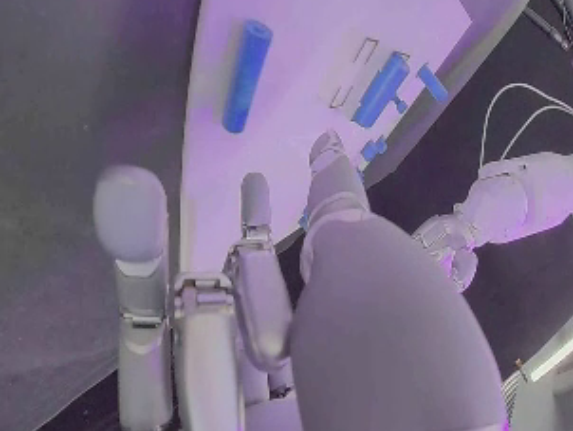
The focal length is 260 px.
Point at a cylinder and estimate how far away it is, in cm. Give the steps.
Position in the image: (249, 73)
Edges: (229, 132), (260, 22)
Size in the image = √((260 - 229)² + (132 - 22)²) = 114 px
Physical size ≈ 4.9 cm
Distance = focal length · physical size / size in the image = 260 · 4.9 / 114 = 11.2 cm
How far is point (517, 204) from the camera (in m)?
0.323
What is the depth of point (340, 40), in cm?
15.5
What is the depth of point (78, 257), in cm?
12.6
